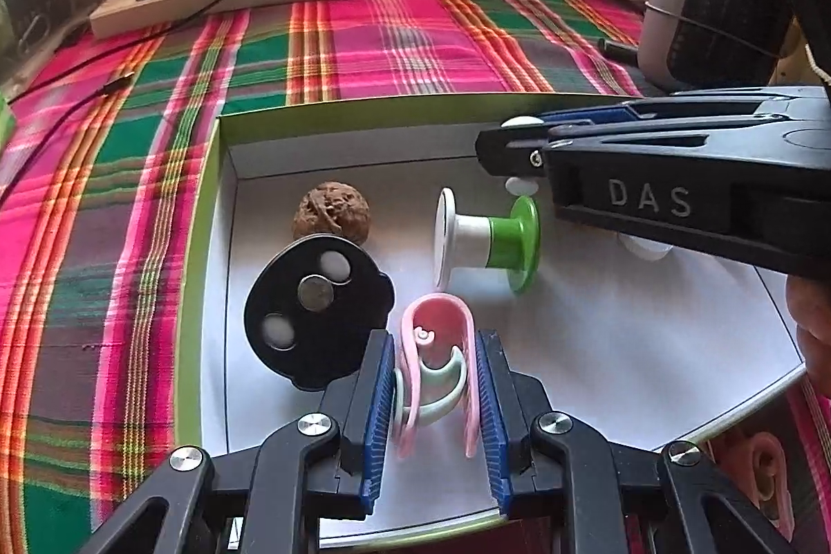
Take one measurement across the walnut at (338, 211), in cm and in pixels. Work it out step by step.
True size ≈ 2.5 cm
Opposite edges: (297, 209), (370, 214)
Size in the image = √((370 - 297)² + (214 - 209)²) = 73 px
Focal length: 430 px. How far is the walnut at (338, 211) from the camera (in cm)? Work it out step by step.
Distance from the camera = focal length × true size / size in the image = 430 × 2.5 / 73 = 14.7 cm
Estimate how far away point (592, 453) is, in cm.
6.5
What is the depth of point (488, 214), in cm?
17.1
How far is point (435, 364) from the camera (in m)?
0.11
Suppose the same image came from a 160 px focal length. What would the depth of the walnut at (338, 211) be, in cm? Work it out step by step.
Distance from the camera = focal length × true size / size in the image = 160 × 2.5 / 73 = 5.5 cm
